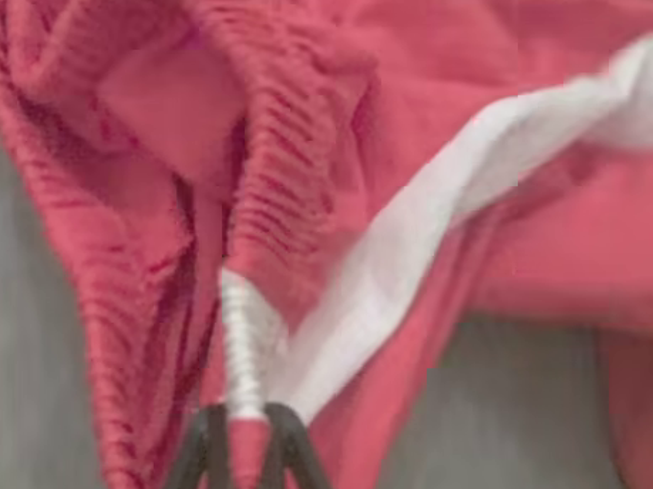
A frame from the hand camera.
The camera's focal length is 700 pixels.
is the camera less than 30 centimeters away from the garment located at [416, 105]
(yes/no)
Yes.

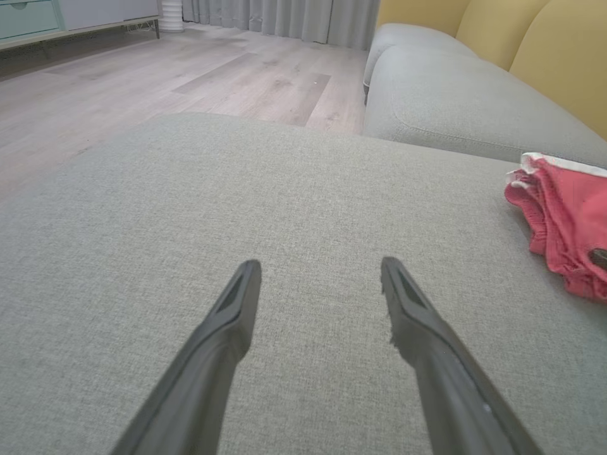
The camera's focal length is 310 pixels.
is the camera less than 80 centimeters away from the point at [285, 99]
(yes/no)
No.

